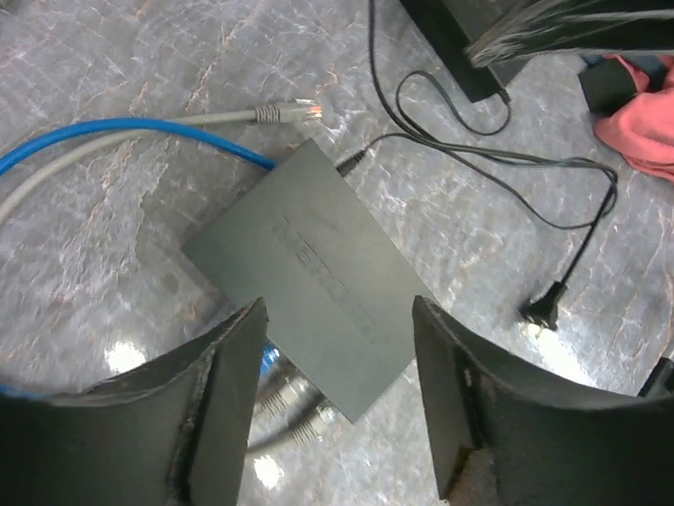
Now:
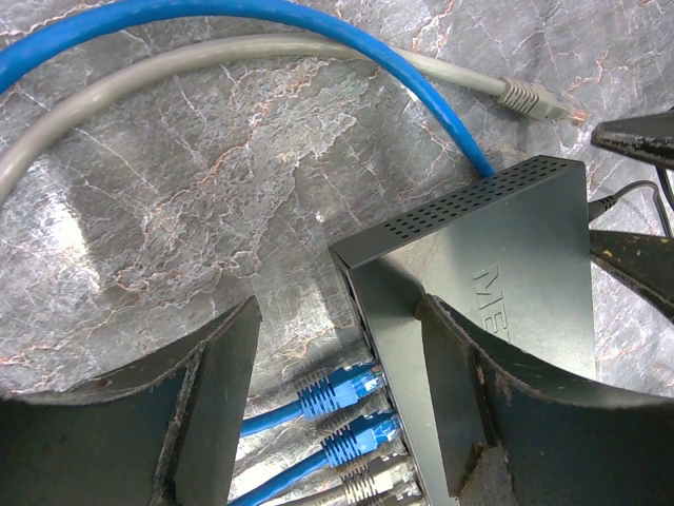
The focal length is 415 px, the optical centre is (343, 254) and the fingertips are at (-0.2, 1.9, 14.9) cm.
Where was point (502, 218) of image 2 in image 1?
[276, 189]
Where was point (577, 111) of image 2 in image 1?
[314, 107]
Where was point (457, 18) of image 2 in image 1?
[210, 87]
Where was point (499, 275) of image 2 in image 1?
[290, 224]
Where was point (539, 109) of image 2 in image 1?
[285, 116]
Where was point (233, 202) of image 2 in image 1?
[110, 233]
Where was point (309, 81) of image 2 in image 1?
[129, 154]
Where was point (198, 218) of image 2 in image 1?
[92, 247]
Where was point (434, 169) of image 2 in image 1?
[236, 175]
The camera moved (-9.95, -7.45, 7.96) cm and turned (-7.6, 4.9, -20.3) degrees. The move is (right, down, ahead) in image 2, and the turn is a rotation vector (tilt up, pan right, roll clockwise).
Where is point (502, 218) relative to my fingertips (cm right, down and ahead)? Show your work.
In image 1: (276, 189)
Lens distortion: small
With the camera's turn undone = (276, 189) rotated by (7.6, -4.9, 20.3) degrees = (275, 104)
Parallax in x = 275 - 502 = -227 px
Pixels from centre = 275 - 343 = -68 px
Depth = (focal length × move right - pixels from centre × move ahead) / parallax = (415 × (-9.95) - (-68) × 7.96) / (-227) = (-4129.25 - (-541.28)) / (-227) = -3587.97 / (-227) = 15.8 cm
Right of the camera = (x - centre x) × depth / focal length = (502 - 343) × 15.8 / 415 = 6.1 cm
Down from the camera = (y - centre y) × depth / focal length = (218 - 254) × 15.8 / 415 = -1.4 cm
Offset = (right, down, depth) - fingertips = (6.1, -1.4, 15.8) - (-0.2, 1.9, 14.9) = (6.3, -3.3, 0.9) cm
Is that point where the fingertips would close? no
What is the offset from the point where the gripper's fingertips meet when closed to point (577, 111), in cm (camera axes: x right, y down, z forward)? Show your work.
In image 1: (314, 107)
Lens distortion: small
With the camera's turn undone = (314, 107) rotated by (7.6, -4.9, 20.3) degrees = (343, 34)
Parallax in x = 343 - 577 = -234 px
Pixels from centre = 343 - 343 = 0 px
Depth = (focal length × move right - pixels from centre × move ahead) / parallax = (415 × (-9.95) - 0 × 7.96) / (-234) = (-4129.25 - 0) / (-234) = -4129.25 / (-234) = 17.6 cm
Right of the camera ≈ 10.1 cm
Down from the camera ≈ -6.2 cm
Offset = (right, down, depth) - fingertips = (10.1, -6.2, 17.6) - (-0.2, 1.9, 14.9) = (10.3, -8.1, 2.7) cm
Is that point where the fingertips would close? no
